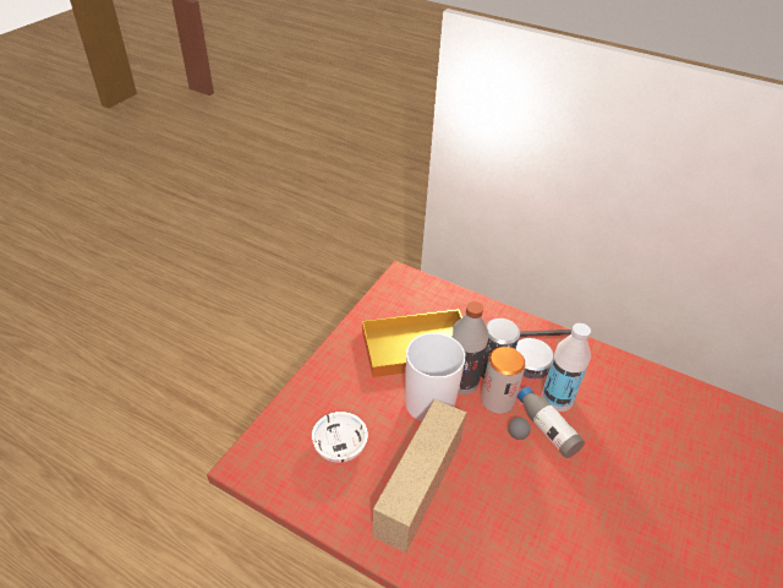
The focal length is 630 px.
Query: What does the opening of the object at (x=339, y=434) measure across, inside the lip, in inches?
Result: 4 inches.
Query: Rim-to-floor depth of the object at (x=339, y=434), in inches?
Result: 1 inch.
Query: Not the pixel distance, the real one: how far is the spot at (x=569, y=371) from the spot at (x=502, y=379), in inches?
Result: 5 inches.
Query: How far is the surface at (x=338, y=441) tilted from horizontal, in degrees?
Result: 0 deg.
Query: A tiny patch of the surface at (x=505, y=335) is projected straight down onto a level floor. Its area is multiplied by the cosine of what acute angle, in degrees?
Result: 2 deg.
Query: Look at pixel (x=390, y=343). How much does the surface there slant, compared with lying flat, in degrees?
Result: 0 deg.
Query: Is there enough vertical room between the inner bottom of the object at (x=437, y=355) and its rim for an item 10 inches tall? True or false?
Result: False.
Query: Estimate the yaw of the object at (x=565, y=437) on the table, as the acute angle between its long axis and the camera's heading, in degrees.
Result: 32 deg.
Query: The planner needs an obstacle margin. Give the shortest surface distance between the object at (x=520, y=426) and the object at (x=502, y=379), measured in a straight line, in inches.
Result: 1 inch.
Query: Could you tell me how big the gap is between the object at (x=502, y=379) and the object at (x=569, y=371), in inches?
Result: 2 inches.
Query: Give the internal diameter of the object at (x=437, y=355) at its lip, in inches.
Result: 4 inches.
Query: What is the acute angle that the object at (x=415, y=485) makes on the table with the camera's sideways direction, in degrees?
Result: 63 deg.
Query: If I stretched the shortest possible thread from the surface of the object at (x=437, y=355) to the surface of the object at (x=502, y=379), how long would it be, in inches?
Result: 2 inches.
